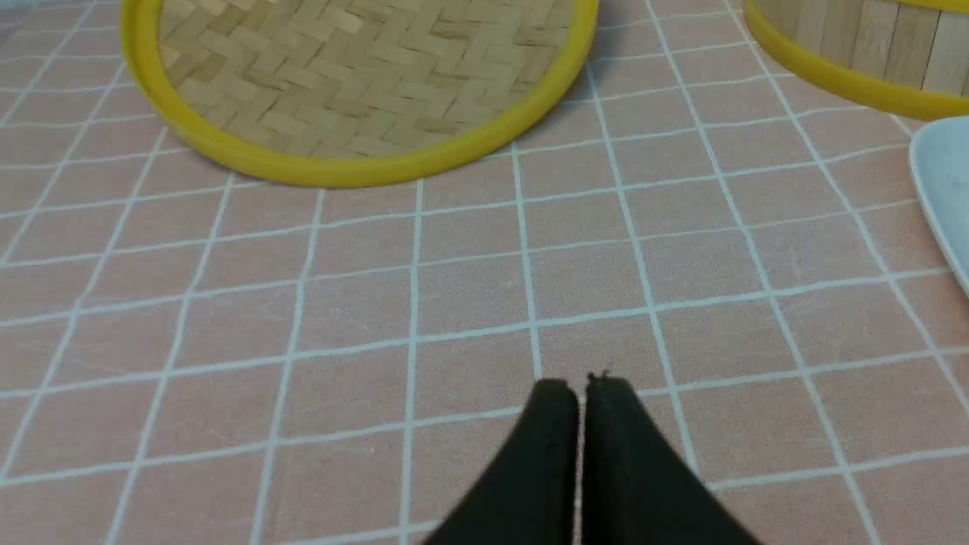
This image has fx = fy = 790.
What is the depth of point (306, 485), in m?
0.27
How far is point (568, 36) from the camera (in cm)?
43.7
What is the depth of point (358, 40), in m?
0.46
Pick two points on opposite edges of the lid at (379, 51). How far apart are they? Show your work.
Real span ≈ 24.0 cm
Edge pixels: (123, 51), (589, 51)
Span in pixels = 589 - 123 = 466 px
